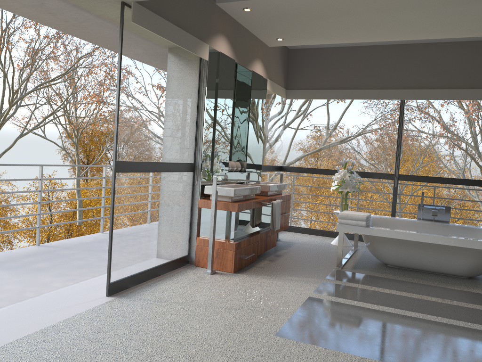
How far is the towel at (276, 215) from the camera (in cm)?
508.4
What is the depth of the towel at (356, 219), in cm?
475.3
